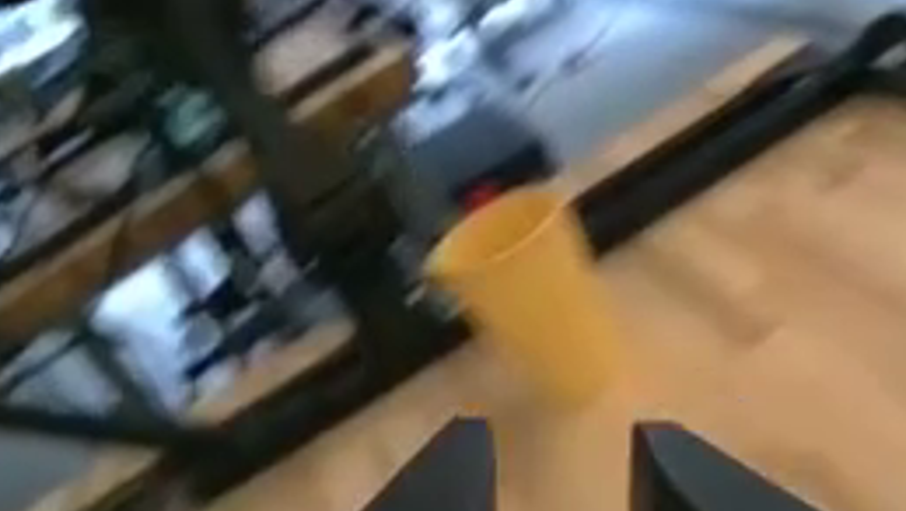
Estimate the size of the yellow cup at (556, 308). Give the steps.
Actual span: about 12.5 cm
Endpoints: (477, 212), (613, 376)
Span in the image = sqrt((613 - 477)^2 + (376 - 212)^2) = 213 px
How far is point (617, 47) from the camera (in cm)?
407.4
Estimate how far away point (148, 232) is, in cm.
174.3
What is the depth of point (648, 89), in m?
3.589
